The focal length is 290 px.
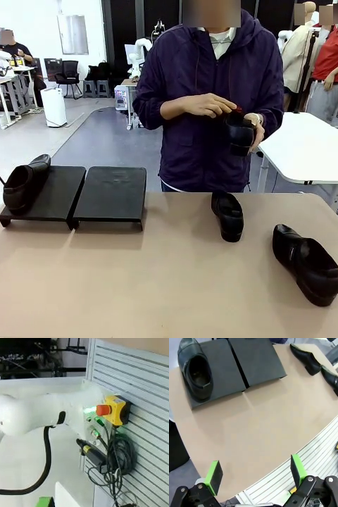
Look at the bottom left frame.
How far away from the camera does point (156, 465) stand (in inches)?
33.51

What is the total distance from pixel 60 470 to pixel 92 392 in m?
1.341

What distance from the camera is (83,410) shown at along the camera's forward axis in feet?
3.292

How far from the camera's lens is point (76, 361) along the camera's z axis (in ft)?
9.921

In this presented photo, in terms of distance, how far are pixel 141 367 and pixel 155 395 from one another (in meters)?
0.107

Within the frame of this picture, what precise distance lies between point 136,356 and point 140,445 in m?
0.280

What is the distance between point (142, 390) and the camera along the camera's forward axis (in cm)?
87.1

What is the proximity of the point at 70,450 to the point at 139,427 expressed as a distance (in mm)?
1396

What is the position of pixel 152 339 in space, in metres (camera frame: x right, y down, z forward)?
(0.147, -0.185, 0.609)

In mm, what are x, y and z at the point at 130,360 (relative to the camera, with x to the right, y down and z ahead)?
(143, -197, 902)

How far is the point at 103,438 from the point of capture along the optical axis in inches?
40.70

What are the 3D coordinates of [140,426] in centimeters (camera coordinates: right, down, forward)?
(17.5, 1.2, 89.8)

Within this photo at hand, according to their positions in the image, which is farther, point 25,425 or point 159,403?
point 25,425

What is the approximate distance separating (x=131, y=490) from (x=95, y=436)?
0.229 metres

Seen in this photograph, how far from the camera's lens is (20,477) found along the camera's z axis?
7.065ft

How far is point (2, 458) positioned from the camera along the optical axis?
6.637 feet

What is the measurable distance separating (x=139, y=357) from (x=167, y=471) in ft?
1.166

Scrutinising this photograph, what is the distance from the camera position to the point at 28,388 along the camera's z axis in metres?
2.127

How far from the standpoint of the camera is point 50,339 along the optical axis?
3.332 meters
